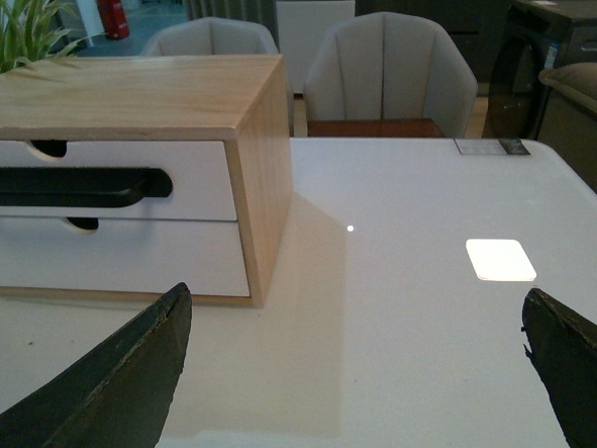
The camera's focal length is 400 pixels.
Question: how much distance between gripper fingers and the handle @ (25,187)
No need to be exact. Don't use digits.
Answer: thirty-six centimetres

